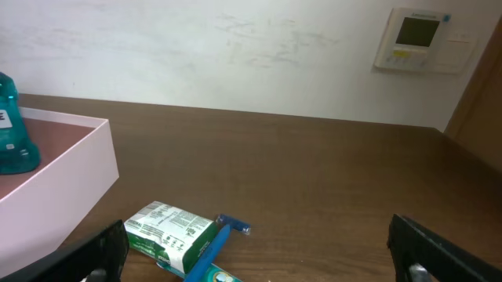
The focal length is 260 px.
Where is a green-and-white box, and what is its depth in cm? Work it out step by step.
Pixel: (171, 234)
Endpoints: (153, 258), (181, 209)
Span in pixels = √((181 − 153)² + (258 − 209)²) = 56 px
Physical span ≈ 5.5 cm
Distance = focal length × physical span ÷ span in pixels = 260 × 5.5 ÷ 56 = 25.5 cm
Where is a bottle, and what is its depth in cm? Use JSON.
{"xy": [20, 153], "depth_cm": 33.7}
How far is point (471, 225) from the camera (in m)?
0.363
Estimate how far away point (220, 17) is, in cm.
52.3
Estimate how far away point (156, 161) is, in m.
0.412
